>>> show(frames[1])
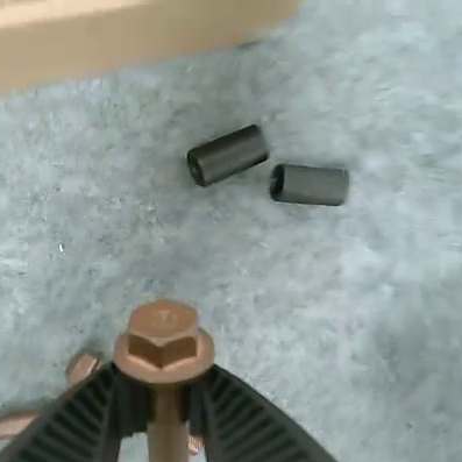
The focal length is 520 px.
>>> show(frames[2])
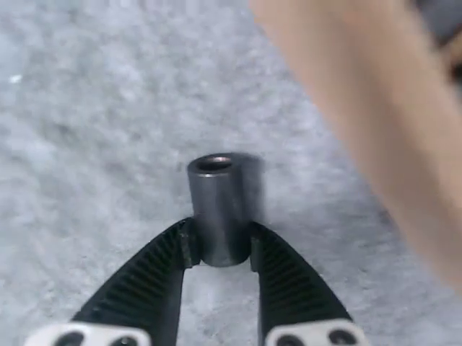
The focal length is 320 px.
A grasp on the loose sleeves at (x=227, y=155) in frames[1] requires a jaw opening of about 1.8 centimetres.
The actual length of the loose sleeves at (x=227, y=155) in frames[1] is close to 3.8 centimetres.
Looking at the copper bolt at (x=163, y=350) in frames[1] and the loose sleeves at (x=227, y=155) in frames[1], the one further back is the loose sleeves.
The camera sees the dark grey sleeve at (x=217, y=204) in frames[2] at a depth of 10.3 centimetres.
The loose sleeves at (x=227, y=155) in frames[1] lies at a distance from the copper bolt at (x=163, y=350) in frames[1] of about 14.9 centimetres.
